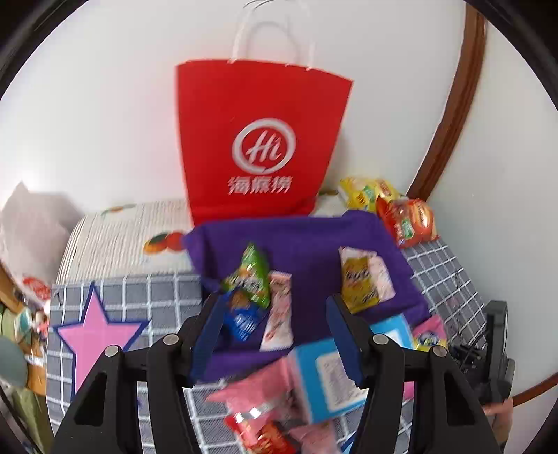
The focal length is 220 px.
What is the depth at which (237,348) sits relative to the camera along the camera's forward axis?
0.230 meters

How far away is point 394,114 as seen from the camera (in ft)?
1.281

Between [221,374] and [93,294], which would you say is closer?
[221,374]

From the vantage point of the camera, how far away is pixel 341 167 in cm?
48.2

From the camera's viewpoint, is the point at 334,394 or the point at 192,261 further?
the point at 192,261

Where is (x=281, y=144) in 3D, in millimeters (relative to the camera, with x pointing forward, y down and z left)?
(266, -132, -9)

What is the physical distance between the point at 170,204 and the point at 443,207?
781 mm

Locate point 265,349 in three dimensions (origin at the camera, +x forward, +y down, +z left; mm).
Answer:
(217, 118, 10)

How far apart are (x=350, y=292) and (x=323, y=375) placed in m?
0.135

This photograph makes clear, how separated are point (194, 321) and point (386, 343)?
0.260ft

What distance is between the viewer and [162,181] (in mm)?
369

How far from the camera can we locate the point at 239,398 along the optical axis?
0.161m

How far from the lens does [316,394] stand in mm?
168

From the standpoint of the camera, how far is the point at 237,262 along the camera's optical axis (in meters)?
0.316

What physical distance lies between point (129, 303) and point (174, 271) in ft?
0.281

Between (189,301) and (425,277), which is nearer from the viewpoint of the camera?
(189,301)

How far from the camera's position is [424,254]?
15.77 inches

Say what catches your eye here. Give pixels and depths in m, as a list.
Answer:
- yellow packet (361, 279): 0.273 m
- red paper bag (262, 140): 0.255 m
- yellow bag (366, 192): 0.421 m
- pink-white bar (279, 311): 0.251 m
- purple cloth (307, 241): 0.361 m
- green packet (249, 276): 0.266 m
